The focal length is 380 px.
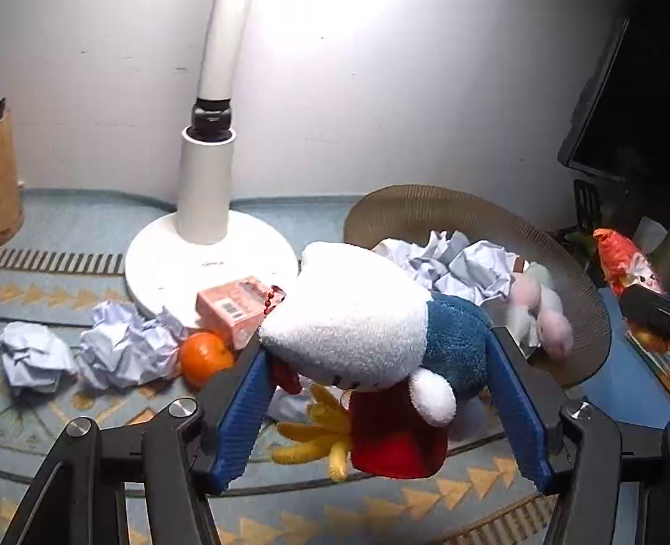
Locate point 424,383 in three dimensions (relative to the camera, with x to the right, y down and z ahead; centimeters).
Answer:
(2.5, 3.2, 10.4)

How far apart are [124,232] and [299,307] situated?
1.029ft

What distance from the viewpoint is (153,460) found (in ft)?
0.20

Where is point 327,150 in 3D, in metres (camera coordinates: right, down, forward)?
(-0.010, -0.130, 0.394)

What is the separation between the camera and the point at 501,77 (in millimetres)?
371

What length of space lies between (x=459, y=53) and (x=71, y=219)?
451mm

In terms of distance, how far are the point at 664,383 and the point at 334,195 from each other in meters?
0.48

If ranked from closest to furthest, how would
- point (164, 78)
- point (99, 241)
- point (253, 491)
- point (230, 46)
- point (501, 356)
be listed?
point (501, 356) → point (253, 491) → point (230, 46) → point (164, 78) → point (99, 241)

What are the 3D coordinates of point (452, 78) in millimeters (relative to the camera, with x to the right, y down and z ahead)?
(125, -210, 363)

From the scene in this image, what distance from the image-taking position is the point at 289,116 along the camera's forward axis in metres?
0.36

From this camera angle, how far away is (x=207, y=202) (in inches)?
12.26

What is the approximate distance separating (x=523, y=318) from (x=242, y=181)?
0.31m

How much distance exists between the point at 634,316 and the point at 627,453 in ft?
0.42

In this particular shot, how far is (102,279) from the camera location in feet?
0.96

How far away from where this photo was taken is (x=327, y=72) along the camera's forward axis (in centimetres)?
33.6

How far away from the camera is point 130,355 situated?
0.726 ft

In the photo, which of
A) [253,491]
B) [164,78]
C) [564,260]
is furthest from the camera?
[564,260]

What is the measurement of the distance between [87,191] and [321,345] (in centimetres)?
38.4

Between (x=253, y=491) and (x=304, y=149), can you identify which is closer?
(x=253, y=491)

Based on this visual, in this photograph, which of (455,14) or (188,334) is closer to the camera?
(188,334)

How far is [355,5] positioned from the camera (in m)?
0.29

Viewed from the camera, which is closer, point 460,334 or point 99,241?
point 460,334

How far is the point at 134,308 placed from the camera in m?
0.28
